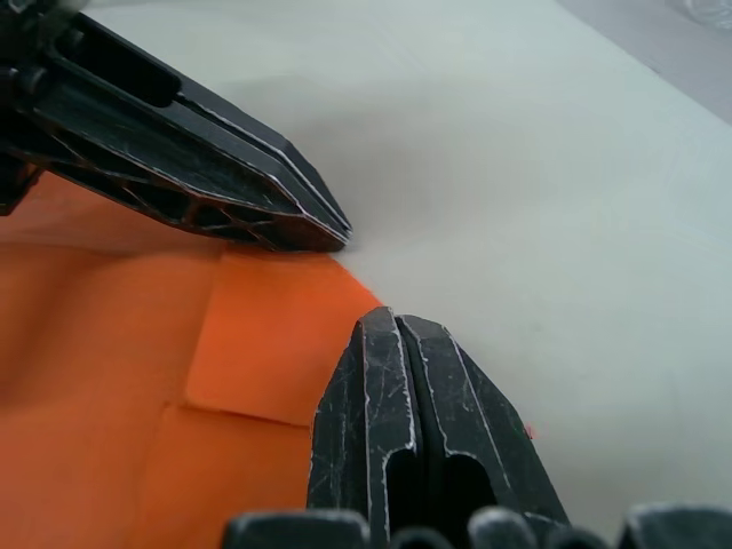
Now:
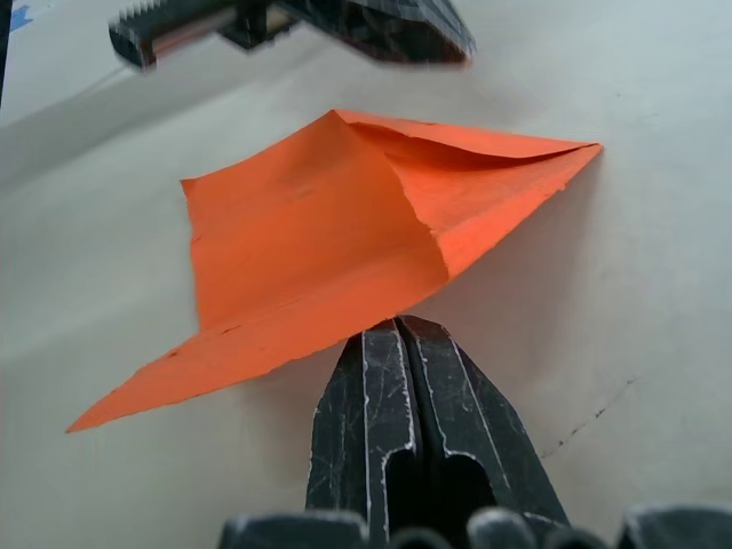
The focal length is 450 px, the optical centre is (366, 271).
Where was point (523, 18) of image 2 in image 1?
[421, 165]
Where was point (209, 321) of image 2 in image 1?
out of view
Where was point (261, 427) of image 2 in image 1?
out of view
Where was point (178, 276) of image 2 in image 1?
out of view
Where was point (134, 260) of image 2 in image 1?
out of view
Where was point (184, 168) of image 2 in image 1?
out of view
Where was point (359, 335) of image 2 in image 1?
on the gripper
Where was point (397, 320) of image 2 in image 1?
on the gripper
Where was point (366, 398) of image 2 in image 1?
on the gripper
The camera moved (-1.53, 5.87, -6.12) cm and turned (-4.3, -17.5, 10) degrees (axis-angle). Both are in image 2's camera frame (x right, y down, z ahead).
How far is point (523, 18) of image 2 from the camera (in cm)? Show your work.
Match in image 1: (421, 165)
Lens distortion: small
Corrected for the turn = (421, 165) rotated by (4.3, 17.5, -10) degrees = (548, 96)
Disparity in y = 96 - 18 = 78 px
Pixels from centre = 96 - 271 = -175 px
Depth = (focal length * move down - pixels from centre * move ahead) / disparity = (450 * 5.87 - (-175) * (-6.12)) / 78 = (2641.5 - 1071) / 78 = 1570.5 / 78 = 20.1 cm
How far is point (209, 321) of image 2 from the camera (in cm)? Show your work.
Match in image 1: out of view, so can't triangulate
Estimated depth ≈ 14.9 cm
